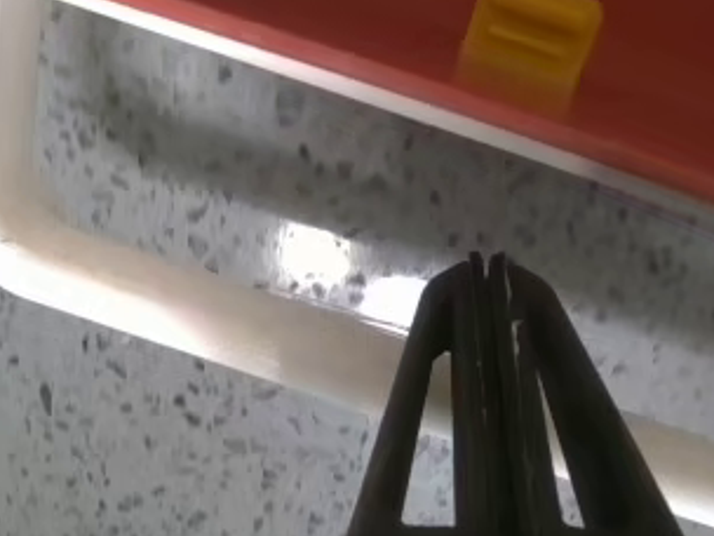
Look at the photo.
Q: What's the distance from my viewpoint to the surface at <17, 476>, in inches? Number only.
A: 7.5
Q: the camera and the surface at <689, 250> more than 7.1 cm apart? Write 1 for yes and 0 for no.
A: 1
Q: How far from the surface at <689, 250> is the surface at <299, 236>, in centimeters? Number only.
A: 7.7
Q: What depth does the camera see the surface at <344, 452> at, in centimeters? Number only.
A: 17.2
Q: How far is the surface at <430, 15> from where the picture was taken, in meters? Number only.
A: 0.129
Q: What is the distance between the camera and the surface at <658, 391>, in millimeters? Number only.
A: 153
